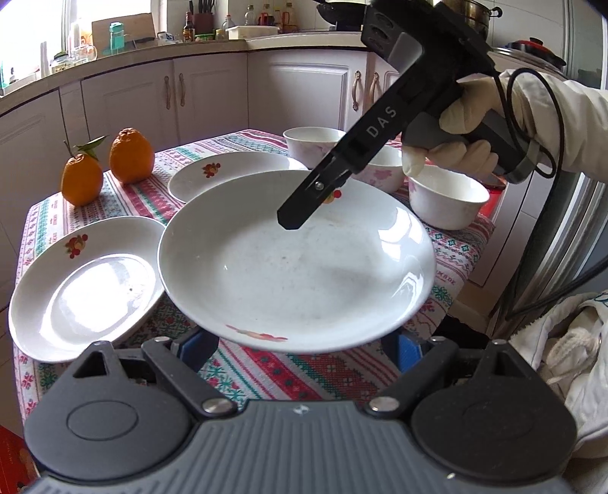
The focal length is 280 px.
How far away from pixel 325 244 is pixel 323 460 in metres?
0.162

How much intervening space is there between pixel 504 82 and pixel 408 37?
9.3 centimetres

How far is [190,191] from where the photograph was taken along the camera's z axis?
354 mm

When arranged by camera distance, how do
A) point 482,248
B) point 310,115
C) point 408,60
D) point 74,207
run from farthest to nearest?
1. point 310,115
2. point 74,207
3. point 482,248
4. point 408,60

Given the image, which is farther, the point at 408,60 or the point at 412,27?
the point at 408,60

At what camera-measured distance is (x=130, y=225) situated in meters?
0.259

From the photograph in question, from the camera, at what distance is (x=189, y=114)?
1035mm

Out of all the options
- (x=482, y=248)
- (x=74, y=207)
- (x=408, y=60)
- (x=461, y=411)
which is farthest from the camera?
(x=74, y=207)

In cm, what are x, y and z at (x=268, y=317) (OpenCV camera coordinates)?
(-1.8, 3.4, 15.2)

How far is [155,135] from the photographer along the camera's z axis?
970 millimetres

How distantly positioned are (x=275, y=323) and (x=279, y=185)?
0.124 meters

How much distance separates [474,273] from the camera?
2.870 feet

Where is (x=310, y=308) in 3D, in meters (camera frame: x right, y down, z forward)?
(0.005, 0.030, 0.158)

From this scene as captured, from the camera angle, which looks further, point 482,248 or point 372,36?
point 482,248

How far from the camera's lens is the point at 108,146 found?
2.745 ft

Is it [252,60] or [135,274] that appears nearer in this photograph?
[135,274]

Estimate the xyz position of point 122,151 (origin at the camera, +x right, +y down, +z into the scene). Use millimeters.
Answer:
(-282, -164, 362)

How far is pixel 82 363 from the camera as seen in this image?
0.068 meters

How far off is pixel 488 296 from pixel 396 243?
36.90 inches

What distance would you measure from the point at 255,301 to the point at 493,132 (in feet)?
0.699

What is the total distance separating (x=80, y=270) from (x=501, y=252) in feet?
3.416

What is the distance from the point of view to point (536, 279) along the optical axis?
498 millimetres

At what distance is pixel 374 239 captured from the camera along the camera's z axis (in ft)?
0.643
